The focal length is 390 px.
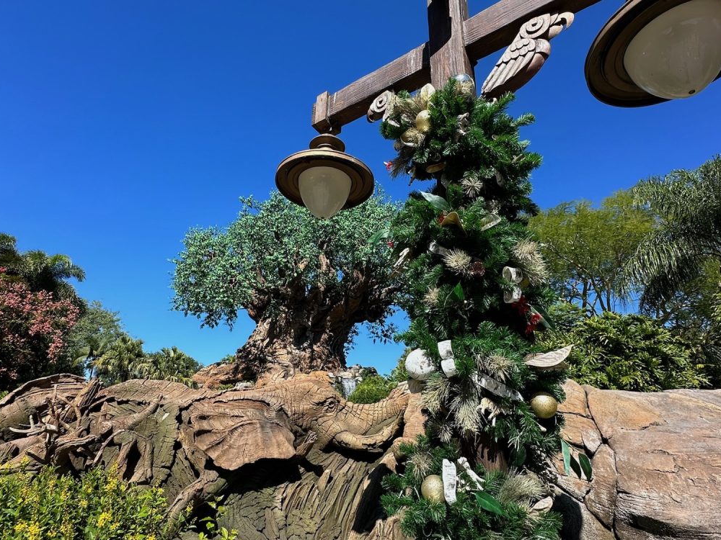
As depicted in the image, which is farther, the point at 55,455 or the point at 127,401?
the point at 127,401

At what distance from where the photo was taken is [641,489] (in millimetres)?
3171

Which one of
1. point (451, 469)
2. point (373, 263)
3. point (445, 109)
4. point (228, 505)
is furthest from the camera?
point (373, 263)

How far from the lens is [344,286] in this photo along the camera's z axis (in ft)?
49.1

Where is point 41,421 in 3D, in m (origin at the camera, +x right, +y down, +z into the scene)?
(-5.01, 2.38, 6.04)

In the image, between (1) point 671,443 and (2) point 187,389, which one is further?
(2) point 187,389

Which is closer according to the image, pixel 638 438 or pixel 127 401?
pixel 638 438

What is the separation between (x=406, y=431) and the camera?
14.1 feet

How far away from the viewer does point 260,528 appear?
404 centimetres

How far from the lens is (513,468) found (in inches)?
61.2

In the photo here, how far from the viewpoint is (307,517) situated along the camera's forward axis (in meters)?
4.14

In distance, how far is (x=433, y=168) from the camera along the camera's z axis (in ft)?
6.57

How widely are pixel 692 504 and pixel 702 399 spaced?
5.62 ft

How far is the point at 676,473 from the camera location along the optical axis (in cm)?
314

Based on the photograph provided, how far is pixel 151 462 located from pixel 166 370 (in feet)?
53.3

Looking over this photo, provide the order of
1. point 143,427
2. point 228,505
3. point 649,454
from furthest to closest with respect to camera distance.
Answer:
point 143,427 → point 228,505 → point 649,454

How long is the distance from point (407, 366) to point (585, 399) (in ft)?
11.7

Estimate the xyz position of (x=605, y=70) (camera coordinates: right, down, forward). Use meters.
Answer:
(1.09, -0.89, 1.72)

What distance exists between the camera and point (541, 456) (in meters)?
1.68

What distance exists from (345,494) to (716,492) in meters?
3.28

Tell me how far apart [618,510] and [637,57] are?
11.3ft

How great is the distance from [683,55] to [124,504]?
398cm

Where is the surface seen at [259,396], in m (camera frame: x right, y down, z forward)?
(-1.28, 1.59, 4.86)
